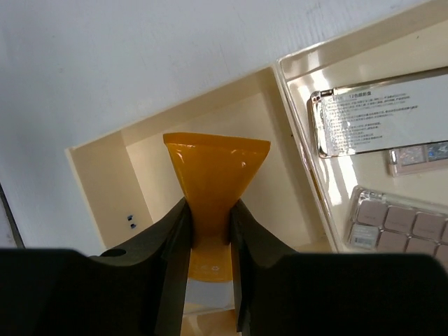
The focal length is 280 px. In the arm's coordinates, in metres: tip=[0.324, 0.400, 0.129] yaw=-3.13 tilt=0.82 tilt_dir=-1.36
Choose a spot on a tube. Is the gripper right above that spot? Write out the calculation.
Tube: pixel (213, 169)
Spot straight below the gripper: (212, 202)
Offset right in the image ~ 0.007 m
Offset up in the image ~ 0.020 m
Image right, in the arm's axes = (cos(yaw), sin(yaw)) = (cos(-3.13), sin(-3.13)) = (-1.000, -0.012)
Image up, in the arm's axes = (-sin(yaw), cos(yaw)) = (0.012, -1.000)
Move = offset right * image right + offset up * image up = 0.007 * (-1.000, -0.012) + 0.020 * (0.012, -1.000) = (-0.007, -0.020) m
Goal = tip + move = (0.324, 0.400) + (-0.007, -0.020) = (0.317, 0.380) m
Length of the move = sqrt((-0.007)**2 + (-0.020)**2) = 0.021 m
Lined up (within 0.02 m)? 0.021 >= 0.02, so no
